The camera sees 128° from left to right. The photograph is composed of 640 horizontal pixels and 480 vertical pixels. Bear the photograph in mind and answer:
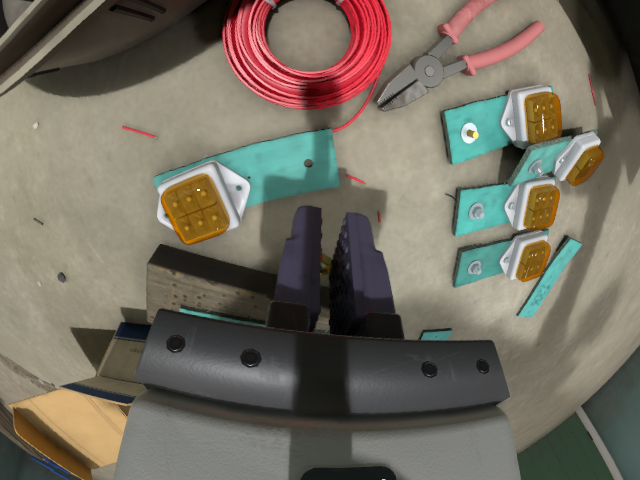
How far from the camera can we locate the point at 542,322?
39.5 centimetres

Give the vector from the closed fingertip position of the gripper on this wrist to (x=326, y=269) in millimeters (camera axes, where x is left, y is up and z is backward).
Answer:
(0, -13, -7)

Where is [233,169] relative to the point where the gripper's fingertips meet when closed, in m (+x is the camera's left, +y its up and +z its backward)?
(0.069, 0.055, -0.077)

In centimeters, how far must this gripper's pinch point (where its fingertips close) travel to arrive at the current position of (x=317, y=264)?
3.9

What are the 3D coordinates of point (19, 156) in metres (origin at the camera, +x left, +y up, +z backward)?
(0.301, 0.084, -0.164)

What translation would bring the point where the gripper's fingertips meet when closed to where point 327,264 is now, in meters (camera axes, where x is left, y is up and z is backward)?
(-0.001, -0.011, -0.004)

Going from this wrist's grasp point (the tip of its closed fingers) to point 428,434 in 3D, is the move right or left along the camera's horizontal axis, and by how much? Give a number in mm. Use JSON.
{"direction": "right", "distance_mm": 21}

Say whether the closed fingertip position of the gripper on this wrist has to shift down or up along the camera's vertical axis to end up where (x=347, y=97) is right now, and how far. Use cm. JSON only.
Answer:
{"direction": "up", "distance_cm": 9.9}

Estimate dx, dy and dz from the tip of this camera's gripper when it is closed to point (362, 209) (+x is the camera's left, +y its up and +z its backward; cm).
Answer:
(-3.4, 2.7, -11.3)

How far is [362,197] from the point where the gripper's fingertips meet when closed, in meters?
0.12

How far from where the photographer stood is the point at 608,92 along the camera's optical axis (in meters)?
0.20

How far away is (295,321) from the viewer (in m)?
0.07

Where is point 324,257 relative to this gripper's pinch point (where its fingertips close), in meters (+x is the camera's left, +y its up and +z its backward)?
(0.001, -0.007, -0.005)

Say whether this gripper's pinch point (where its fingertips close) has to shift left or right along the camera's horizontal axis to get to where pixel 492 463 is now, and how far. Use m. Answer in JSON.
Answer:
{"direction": "right", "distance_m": 0.037}

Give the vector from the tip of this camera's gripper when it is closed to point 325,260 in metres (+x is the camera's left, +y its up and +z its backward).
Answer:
(0.000, -0.009, -0.004)

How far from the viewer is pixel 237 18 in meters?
0.14

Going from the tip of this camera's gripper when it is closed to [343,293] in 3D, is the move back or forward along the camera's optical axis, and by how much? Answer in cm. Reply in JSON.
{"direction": "back", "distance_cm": 2.9}
